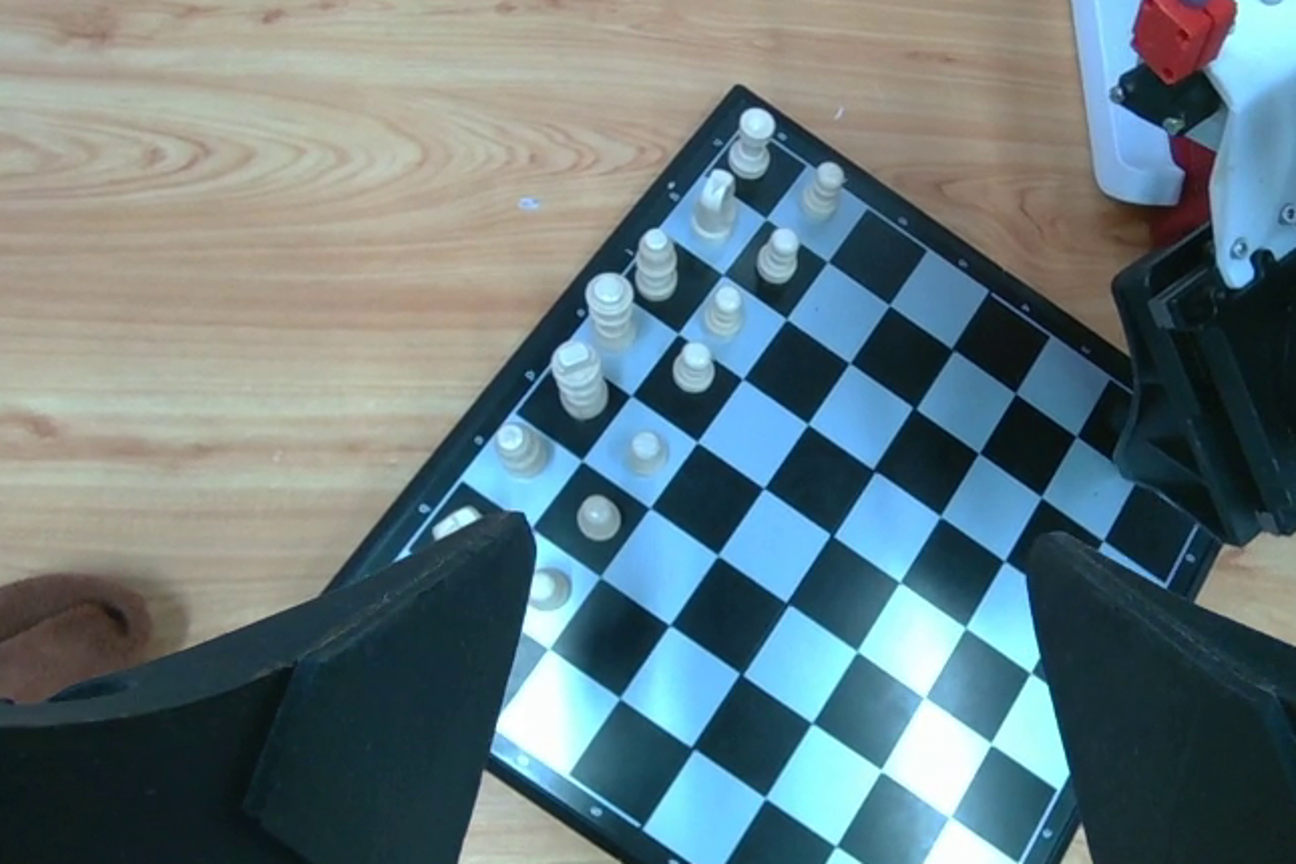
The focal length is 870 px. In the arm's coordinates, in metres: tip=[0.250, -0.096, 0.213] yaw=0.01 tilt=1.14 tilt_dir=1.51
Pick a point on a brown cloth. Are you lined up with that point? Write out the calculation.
Brown cloth: pixel (53, 629)
Going straight down, the gripper lands at: (704, 611)
Error right in the image ≈ -0.210 m
Error up in the image ≈ -0.013 m
Image right, in the arm's axes = (cos(yaw), sin(yaw)) = (cos(0.01), sin(0.01)) = (1.000, 0.010)
Image up, in the arm's axes = (-sin(yaw), cos(yaw)) = (-0.010, 1.000)
Move = error right · image right + error up · image up = -0.210 · (1.000, 0.010) + (-0.013) · (-0.010, 1.000) = (-0.210, -0.015) m
New position = tip + move = (0.250, -0.096) + (-0.210, -0.015) = (0.040, -0.111) m
Distance to move = √((-0.210)² + (-0.015)²) = 0.211 m
Lined up (within 0.02 m)? 0.211 ≥ 0.02, so no
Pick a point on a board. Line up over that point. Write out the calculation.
Board: pixel (780, 714)
Going straight down, the gripper lands at: (704, 611)
Error right in the image ≈ 0.030 m
Error up in the image ≈ -0.036 m
Image right, in the arm's axes = (cos(yaw), sin(yaw)) = (cos(0.01), sin(0.01)) = (1.000, 0.010)
Image up, in the arm's axes = (-sin(yaw), cos(yaw)) = (-0.010, 1.000)
Move = error right · image right + error up · image up = 0.030 · (1.000, 0.010) + (-0.036) · (-0.010, 1.000) = (0.030, -0.036) m
New position = tip + move = (0.250, -0.096) + (0.030, -0.036) = (0.280, -0.132) m
Distance to move = √(0.030² + (-0.036)²) = 0.047 m
Lined up before the move (within 0.02 m)? 0.047 ≥ 0.02, so no
